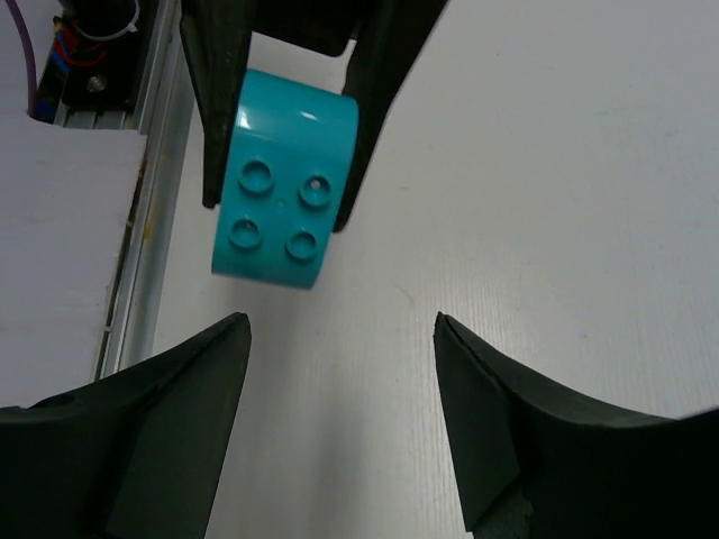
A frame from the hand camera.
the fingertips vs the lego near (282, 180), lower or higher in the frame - Lower.
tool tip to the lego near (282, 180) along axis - 13 millimeters.
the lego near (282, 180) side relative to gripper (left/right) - Left.
